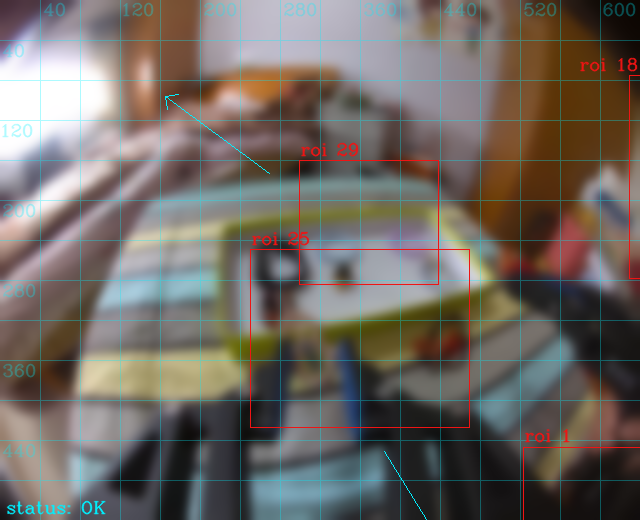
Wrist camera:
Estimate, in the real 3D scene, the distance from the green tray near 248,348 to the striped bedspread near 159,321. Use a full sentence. Going straight from the green tray near 248,348 to the striped bedspread near 159,321 covers 10.0 centimetres.
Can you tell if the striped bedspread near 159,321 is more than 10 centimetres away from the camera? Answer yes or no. Yes.
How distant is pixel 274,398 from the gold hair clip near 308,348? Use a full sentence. Taking depth into account, the gold hair clip near 308,348 and pixel 274,398 are 5.3 centimetres apart.
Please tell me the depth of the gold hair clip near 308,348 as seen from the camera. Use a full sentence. From where the picture was taken, the gold hair clip near 308,348 is about 12.6 centimetres away.
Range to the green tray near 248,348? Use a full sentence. In camera coordinates, the green tray near 248,348 has a depth of 17.5 centimetres.
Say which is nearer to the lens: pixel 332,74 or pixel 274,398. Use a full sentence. Looking at pixel 332,74 and pixel 274,398, what sits nearer the lens is pixel 274,398.
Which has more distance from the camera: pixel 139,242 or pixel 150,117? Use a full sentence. For pixel 150,117 versus pixel 139,242, the deeper object is pixel 150,117.
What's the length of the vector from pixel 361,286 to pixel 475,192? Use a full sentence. From pixel 361,286 to pixel 475,192 it is 145.8 centimetres.
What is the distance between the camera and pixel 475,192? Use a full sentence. In camera coordinates, pixel 475,192 has a depth of 122.4 centimetres.
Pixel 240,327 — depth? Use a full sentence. From where the picture was taken, pixel 240,327 is about 20.4 centimetres away.
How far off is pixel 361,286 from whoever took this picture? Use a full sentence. Along the camera's viewing axis, pixel 361,286 is 24.7 centimetres out.
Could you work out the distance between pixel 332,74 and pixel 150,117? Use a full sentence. As the crow flies, pixel 332,74 to pixel 150,117 is 164.9 centimetres.
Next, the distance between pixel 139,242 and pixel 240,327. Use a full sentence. Going straight from pixel 139,242 to pixel 240,327 covers 22.2 centimetres.
